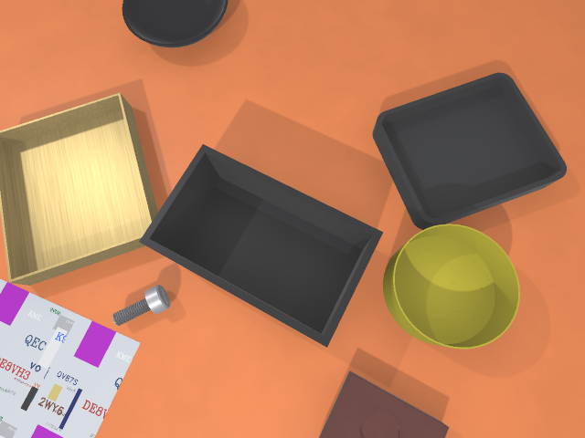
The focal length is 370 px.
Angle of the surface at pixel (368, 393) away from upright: 90°
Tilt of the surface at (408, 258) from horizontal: 0°
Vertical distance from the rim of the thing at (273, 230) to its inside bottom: 5.4 centimetres
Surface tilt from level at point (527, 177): 0°
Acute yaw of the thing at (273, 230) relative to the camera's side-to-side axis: 28°
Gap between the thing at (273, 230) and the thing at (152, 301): 2.5 centimetres
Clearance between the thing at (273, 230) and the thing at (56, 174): 1.1 centimetres
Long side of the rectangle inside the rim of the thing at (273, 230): 15.1 centimetres
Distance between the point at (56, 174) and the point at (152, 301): 17.4 centimetres
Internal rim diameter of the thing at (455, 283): 9.2 centimetres
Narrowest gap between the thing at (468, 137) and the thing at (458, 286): 0.6 centimetres
